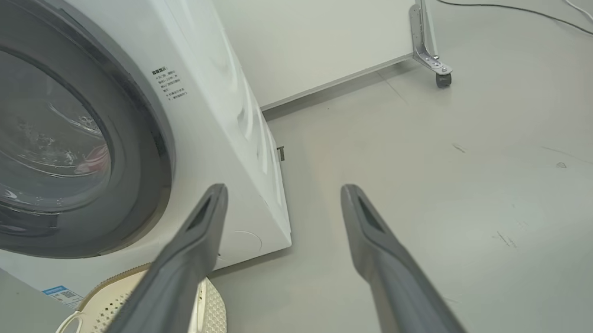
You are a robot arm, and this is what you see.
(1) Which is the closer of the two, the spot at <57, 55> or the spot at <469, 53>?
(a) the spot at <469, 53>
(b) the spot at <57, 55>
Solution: b
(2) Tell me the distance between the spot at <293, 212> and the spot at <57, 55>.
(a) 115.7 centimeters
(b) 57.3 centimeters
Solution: b
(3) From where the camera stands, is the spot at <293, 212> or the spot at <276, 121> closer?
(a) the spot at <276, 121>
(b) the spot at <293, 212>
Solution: b
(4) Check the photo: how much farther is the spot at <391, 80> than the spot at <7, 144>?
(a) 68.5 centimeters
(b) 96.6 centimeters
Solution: a
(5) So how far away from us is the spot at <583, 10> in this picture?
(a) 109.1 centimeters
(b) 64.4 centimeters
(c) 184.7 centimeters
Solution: a
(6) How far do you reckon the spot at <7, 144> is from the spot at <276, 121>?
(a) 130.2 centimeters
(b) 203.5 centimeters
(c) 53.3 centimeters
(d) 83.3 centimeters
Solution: d
